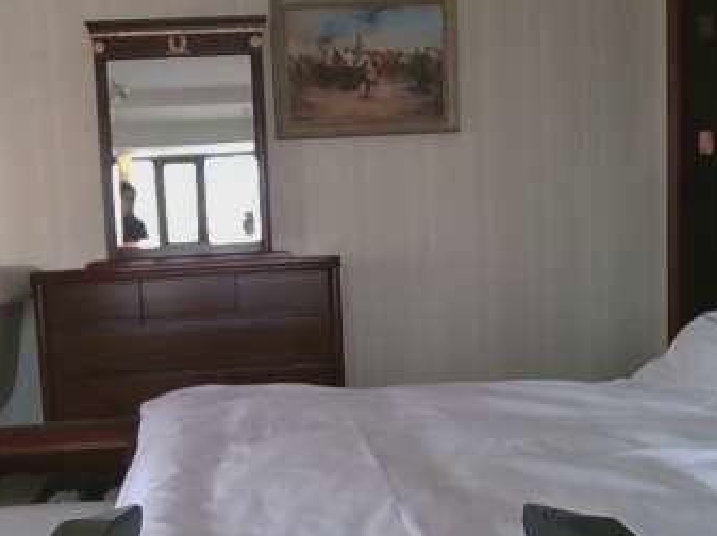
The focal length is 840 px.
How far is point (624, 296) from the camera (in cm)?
380.5
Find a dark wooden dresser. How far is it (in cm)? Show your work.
Location: (130, 330)
Opposite edges: (40, 343), (341, 327)
Apparent size = sqrt((341 - 40)^2 + (343 - 327)^2) = 301 px
Physical size: about 114.1 cm
Depth = focal length * physical size / apparent size = 840 * 114.1 / 301 = 318.4 cm
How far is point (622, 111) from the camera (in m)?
3.73
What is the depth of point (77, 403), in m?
3.17
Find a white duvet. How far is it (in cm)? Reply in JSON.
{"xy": [269, 488], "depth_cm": 105.3}
